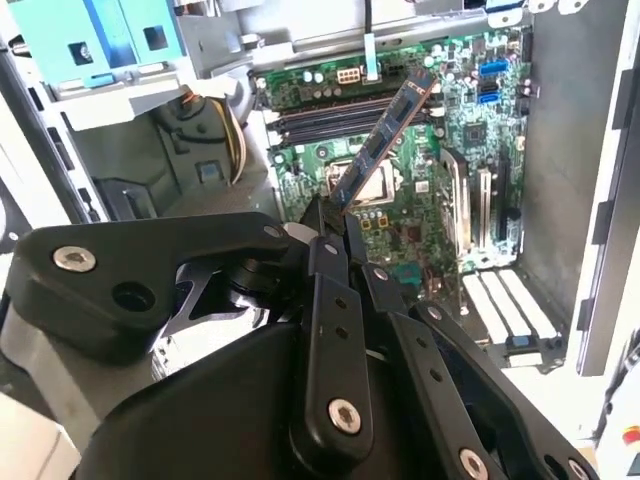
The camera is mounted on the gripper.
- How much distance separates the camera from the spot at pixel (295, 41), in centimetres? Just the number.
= 35.7
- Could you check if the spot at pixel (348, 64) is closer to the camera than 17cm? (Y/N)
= N
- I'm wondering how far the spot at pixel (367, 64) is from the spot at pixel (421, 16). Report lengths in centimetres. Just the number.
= 6.8
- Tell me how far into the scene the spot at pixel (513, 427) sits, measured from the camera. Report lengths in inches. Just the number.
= 3.2
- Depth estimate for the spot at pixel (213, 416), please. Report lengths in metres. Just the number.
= 0.060
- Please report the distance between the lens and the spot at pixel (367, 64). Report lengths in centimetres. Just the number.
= 33.3
